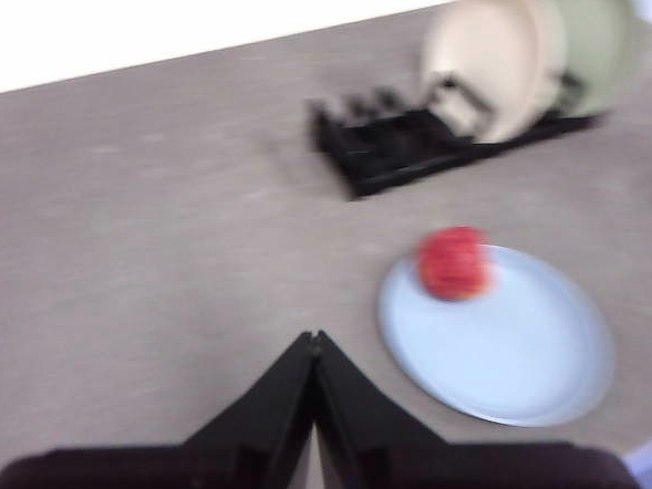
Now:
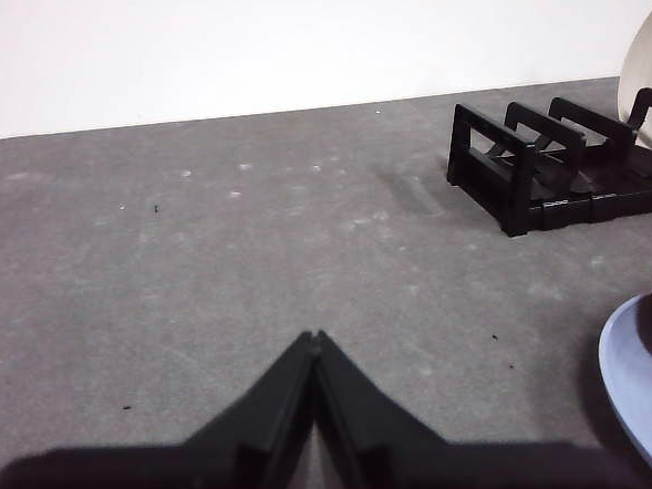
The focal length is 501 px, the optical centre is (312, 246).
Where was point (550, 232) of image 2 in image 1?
[379, 196]
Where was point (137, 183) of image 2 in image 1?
[64, 165]
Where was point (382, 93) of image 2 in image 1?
[259, 33]
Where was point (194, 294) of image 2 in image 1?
[145, 276]
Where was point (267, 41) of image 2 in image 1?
out of view
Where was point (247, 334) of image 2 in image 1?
[188, 303]
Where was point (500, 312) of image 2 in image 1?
[342, 267]
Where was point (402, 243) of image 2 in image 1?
[282, 215]
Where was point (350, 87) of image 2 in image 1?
[229, 31]
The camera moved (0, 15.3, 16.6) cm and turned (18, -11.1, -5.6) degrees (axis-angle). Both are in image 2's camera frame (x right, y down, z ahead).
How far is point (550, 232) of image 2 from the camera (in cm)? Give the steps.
In image 1: (379, 196)
Lens distortion: small
Without the rotation = (379, 196) rotated by (-18, 11.1, 5.6) degrees = (482, 369)
Disparity in y = 369 - 232 = 137 px
Pixels from centre = 369 - 246 = 123 px
Depth = (focal length * move down - pixels from centre * move ahead) / disparity = (501 * 15.3 - 123 * 16.6) / 137 = (7665.3 - 2041.8) / 137 = 5623.5 / 137 = 41.0 cm
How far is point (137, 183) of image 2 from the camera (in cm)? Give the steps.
In image 1: (64, 165)
Lens distortion: small
Without the rotation = (64, 165) rotated by (-18, 11.1, 5.6) degrees = (178, 306)
Disparity in y = 306 - 183 = 123 px
Pixels from centre = 306 - 246 = 60 px
Depth = (focal length * move down - pixels from centre * move ahead) / disparity = (501 * 15.3 - 60 * 16.6) / 123 = (7665.3 - 996) / 123 = 6669.3 / 123 = 54.2 cm
